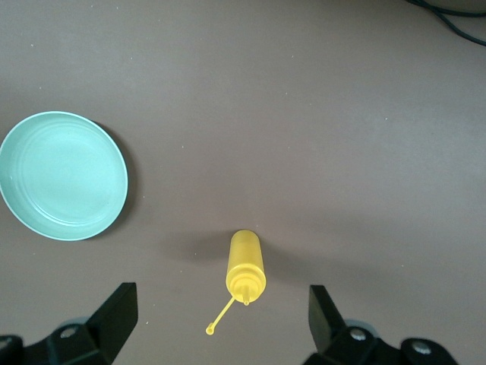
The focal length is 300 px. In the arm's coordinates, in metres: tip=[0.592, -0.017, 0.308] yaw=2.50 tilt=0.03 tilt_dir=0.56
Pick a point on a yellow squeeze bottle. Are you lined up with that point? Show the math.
Yellow squeeze bottle: at (245, 275)
Where the gripper would land: (237, 194)
Offset right in the picture ≈ 0.010 m
Offset up in the picture ≈ -0.072 m
Picture right, in the arm's axes = (cos(yaw), sin(yaw)) = (cos(2.50), sin(2.50)) = (-0.801, 0.598)
Picture up, in the arm's axes = (-sin(yaw), cos(yaw)) = (-0.598, -0.801)
Move = offset right · picture right + offset up · picture up = 0.010 · (-0.801, 0.598) + (-0.072) · (-0.598, -0.801) = (0.035, 0.064) m
New position = tip + move = (0.592, -0.017) + (0.035, 0.064) = (0.627, 0.047) m
Distance to move = √(0.035² + 0.064²) = 0.073 m
Lined up (within 0.02 m)? 0.073 ≥ 0.02, so no
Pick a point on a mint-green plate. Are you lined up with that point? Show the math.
Mint-green plate: at (64, 179)
Where the gripper would land: (237, 194)
Offset right in the picture ≈ -0.276 m
Offset up in the picture ≈ 0.029 m
Picture right, in the arm's axes = (cos(yaw), sin(yaw)) = (cos(2.50), sin(2.50)) = (-0.801, 0.598)
Picture up, in the arm's axes = (-sin(yaw), cos(yaw)) = (-0.598, -0.801)
Move = offset right · picture right + offset up · picture up = -0.276 · (-0.801, 0.598) + 0.029 · (-0.598, -0.801) = (0.204, -0.188) m
New position = tip + move = (0.592, -0.017) + (0.204, -0.188) = (0.796, -0.205) m
Distance to move = √(0.204² + (-0.188)²) = 0.277 m
Lined up (within 0.02 m)? 0.277 ≥ 0.02, so no
